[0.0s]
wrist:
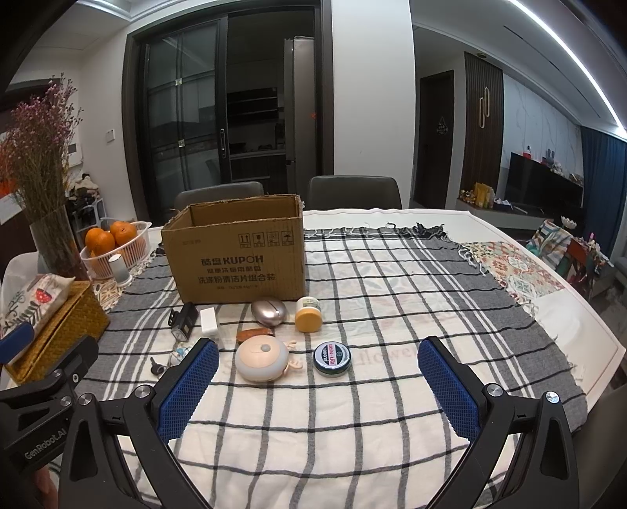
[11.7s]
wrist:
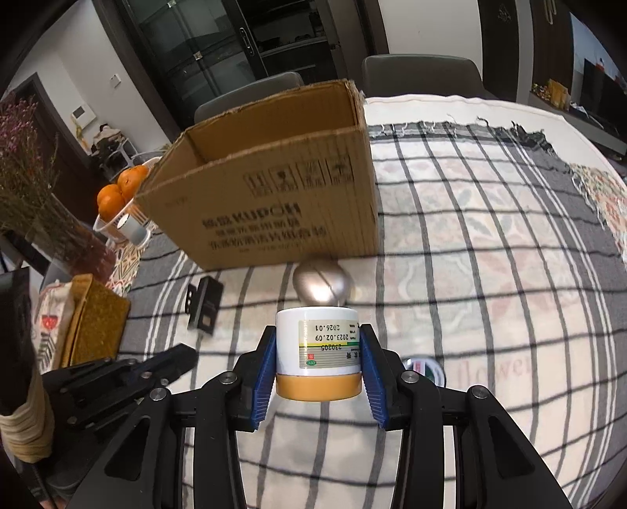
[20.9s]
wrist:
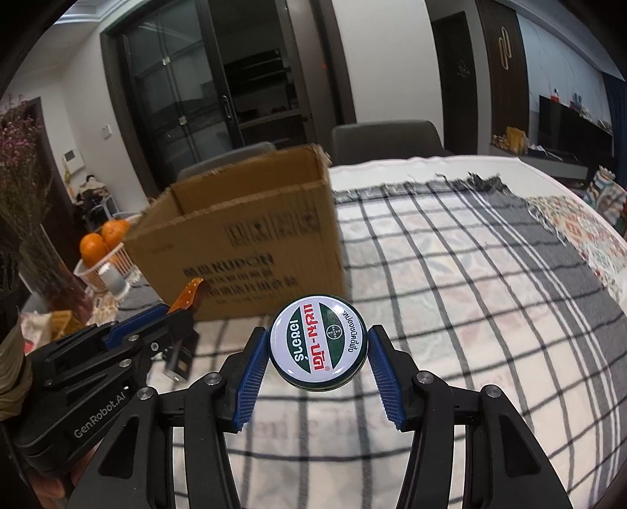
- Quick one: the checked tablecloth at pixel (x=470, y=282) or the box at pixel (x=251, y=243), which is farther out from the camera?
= checked tablecloth
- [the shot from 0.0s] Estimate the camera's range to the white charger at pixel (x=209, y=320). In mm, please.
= 307
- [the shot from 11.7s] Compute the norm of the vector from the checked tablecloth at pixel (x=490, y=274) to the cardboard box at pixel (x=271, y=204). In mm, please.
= 229
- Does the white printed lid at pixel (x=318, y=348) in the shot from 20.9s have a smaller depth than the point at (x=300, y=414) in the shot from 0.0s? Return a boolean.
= True
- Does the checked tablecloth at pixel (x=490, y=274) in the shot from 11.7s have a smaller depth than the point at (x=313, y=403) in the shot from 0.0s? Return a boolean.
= True
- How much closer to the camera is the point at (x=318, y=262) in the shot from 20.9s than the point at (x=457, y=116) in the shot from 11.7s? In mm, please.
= 151
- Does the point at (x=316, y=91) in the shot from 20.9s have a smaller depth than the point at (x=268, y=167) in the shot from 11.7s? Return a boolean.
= False
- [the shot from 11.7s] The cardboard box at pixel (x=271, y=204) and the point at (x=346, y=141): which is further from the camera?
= cardboard box at pixel (x=271, y=204)
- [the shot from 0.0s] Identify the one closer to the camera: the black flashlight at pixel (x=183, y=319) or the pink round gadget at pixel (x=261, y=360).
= pink round gadget
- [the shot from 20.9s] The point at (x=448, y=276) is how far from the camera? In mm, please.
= 273
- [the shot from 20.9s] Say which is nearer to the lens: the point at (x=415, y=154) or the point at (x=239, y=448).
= point at (x=239, y=448)
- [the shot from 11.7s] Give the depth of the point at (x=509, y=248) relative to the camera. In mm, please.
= 214
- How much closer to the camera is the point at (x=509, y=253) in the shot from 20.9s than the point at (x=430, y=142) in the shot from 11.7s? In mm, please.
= 65
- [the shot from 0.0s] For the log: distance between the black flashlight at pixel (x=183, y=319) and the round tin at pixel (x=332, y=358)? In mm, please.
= 232
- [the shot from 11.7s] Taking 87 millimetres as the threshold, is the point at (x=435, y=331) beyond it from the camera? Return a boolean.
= True
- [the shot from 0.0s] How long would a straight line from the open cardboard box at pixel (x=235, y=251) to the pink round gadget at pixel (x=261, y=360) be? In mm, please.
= 166
